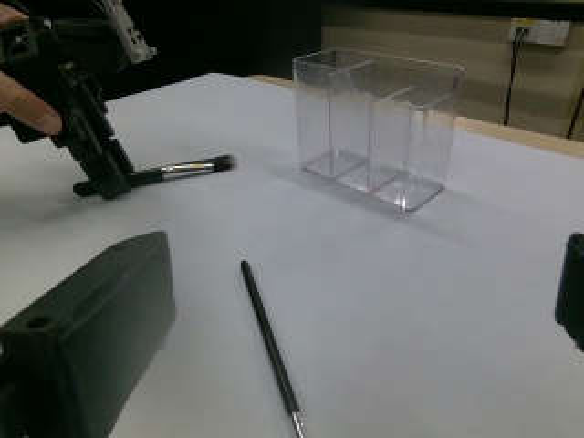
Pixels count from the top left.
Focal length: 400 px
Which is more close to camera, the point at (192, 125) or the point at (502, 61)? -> The point at (192, 125).
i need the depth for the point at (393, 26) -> About 148.6 centimetres.
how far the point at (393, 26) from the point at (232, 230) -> About 146.5 centimetres.
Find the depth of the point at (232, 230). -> About 30.4 centimetres.
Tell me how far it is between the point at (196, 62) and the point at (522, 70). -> About 106.1 centimetres.
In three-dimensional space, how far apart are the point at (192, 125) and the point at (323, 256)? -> About 30.6 centimetres.
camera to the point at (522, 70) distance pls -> About 127.7 centimetres.
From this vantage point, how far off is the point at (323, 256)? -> About 27.0 centimetres.
